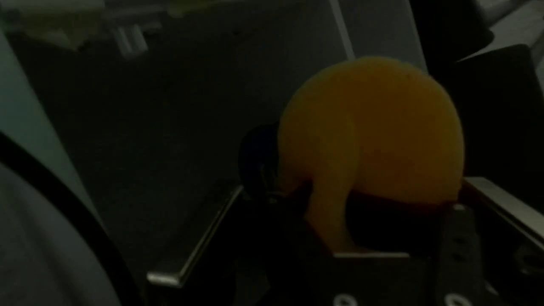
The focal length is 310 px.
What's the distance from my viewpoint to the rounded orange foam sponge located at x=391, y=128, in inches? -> 4.7
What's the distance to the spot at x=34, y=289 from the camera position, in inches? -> 3.5
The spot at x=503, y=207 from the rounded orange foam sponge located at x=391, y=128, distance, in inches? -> 1.9
